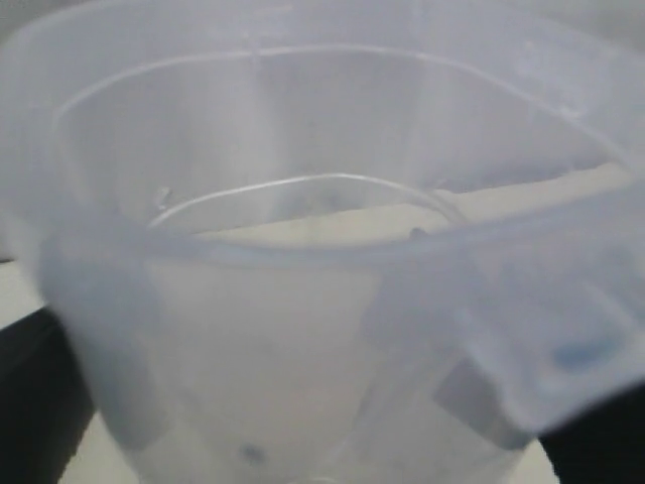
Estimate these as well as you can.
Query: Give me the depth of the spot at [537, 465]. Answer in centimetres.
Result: 20 centimetres
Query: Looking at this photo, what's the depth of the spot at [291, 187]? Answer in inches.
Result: 13 inches
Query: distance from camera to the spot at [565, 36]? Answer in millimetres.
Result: 319 millimetres
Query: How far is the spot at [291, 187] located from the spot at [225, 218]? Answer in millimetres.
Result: 49 millimetres
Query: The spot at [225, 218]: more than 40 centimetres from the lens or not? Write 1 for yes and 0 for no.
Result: 0
